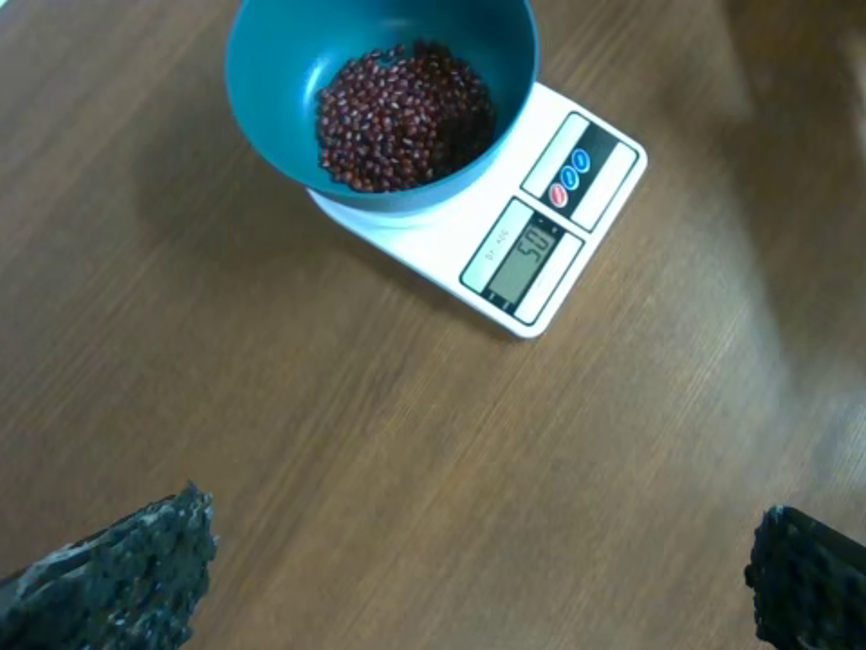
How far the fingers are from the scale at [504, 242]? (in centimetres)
Distance is 29.3 cm.

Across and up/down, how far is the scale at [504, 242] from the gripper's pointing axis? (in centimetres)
Go 0.8 cm right and 4.5 cm down.

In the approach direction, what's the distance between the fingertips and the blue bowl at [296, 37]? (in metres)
It's 0.323 m.

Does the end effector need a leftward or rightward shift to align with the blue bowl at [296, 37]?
Left, judging by the image.

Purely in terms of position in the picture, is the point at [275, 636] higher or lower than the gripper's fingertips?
The point at [275, 636] is lower in the picture.

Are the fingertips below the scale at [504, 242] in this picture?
Yes.

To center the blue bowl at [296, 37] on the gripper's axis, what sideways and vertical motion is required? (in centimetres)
Go 11.9 cm left and 7.4 cm up.

